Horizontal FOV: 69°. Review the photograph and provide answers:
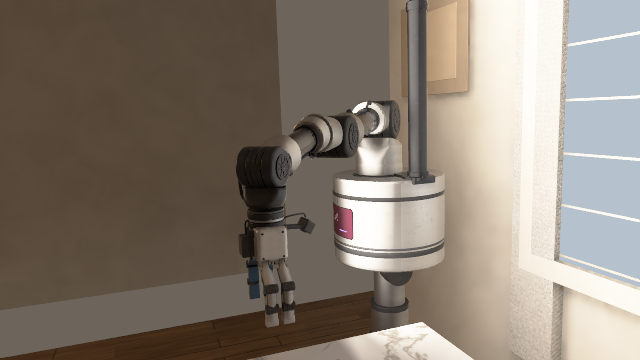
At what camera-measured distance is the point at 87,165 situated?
12.503ft

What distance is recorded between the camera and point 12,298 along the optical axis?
3.737 metres

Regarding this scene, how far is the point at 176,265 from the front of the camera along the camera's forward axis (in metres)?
4.158

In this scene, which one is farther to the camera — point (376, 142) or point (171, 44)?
point (171, 44)

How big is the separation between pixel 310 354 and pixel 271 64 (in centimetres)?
352.9

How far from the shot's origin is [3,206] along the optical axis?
3.639 m

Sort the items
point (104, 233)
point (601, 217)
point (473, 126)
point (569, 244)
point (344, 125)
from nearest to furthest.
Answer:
point (344, 125), point (601, 217), point (569, 244), point (473, 126), point (104, 233)

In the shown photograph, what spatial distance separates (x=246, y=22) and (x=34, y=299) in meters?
2.912

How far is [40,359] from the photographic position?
9.589 ft

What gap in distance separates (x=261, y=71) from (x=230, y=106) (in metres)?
0.426

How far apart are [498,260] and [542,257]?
9.32 inches

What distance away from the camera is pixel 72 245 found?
3843 millimetres

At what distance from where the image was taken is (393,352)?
1.041 meters

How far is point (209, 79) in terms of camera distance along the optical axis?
4.065 m

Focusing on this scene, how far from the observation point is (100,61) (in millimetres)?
3753

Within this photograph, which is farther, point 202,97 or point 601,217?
point 202,97

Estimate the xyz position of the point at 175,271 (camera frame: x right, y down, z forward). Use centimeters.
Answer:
(-128.9, 81.6, 416.1)

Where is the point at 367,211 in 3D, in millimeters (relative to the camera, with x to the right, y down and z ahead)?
(133, 88, 1305)

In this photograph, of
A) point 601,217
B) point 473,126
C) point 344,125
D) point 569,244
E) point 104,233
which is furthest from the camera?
point 104,233

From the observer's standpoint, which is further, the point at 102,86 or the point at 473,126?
the point at 102,86

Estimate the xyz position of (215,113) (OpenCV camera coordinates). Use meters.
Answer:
(-0.922, -0.587, 4.117)

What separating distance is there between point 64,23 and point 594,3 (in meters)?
3.736

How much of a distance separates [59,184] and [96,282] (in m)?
0.876
